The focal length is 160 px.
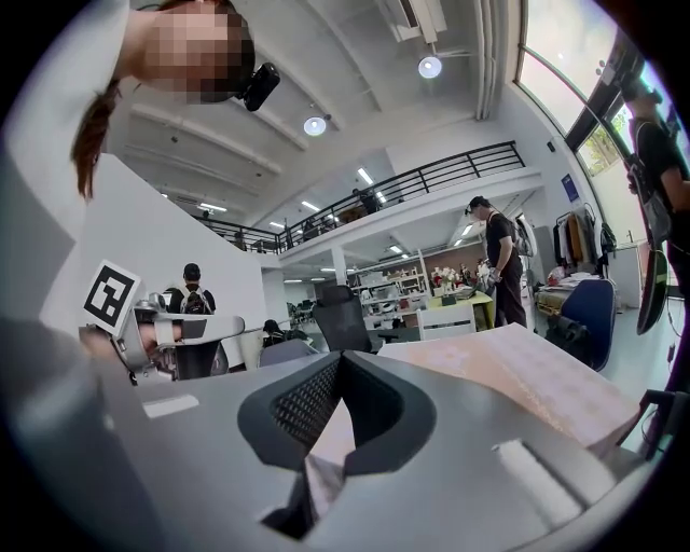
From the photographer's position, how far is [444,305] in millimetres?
1474

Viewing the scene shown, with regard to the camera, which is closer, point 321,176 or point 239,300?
point 239,300

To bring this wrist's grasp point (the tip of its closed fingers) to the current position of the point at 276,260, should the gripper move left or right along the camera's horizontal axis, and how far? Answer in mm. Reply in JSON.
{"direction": "left", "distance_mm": 2321}

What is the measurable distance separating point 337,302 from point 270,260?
4.36 metres

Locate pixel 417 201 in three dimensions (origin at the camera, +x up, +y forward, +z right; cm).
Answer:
(156.6, 322.0, 162.2)

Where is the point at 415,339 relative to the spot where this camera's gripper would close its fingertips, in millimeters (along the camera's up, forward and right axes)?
(-1285, 2821, 1427)

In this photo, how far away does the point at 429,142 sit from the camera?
3424 mm

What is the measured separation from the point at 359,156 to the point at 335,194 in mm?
2770

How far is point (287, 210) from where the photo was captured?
709.1 cm

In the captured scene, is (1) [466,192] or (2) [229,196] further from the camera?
(2) [229,196]

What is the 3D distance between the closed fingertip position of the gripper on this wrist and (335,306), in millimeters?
1396

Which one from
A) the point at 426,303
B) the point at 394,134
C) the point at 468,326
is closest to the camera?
the point at 468,326

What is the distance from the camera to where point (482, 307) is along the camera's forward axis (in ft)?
4.30

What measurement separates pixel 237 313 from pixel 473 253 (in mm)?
8759

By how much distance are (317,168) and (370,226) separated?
3.19 m

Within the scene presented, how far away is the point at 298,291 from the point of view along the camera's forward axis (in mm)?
7766

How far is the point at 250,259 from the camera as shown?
3133mm

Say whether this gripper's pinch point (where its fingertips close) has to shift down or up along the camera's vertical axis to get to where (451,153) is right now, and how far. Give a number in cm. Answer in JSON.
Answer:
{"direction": "up", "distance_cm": 310.9}

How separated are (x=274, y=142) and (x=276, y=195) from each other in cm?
211.1

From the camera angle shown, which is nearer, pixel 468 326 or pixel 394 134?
pixel 468 326

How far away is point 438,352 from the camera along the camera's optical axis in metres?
0.59

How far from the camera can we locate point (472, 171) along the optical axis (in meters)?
2.84

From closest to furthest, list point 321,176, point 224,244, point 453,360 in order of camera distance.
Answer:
point 453,360 < point 224,244 < point 321,176

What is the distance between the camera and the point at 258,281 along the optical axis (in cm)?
316.6

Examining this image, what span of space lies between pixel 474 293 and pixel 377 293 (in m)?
2.42

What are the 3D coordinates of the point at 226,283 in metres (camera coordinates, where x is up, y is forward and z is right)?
(-0.199, 2.522, -2.101)

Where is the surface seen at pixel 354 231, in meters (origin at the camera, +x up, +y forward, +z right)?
(1.048, 4.072, 0.254)
